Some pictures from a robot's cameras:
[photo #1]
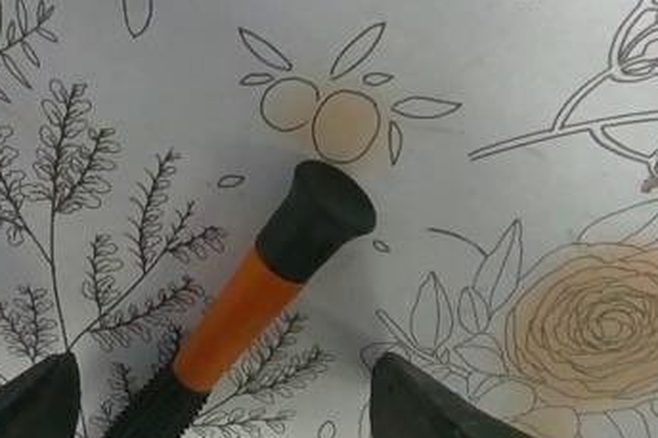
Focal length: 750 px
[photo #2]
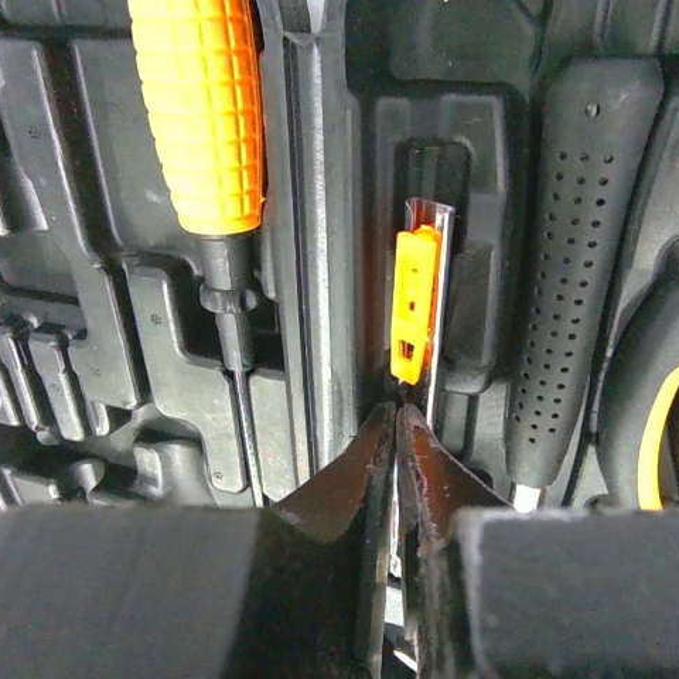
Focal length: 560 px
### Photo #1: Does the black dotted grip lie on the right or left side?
Left

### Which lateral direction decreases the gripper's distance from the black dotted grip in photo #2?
Right

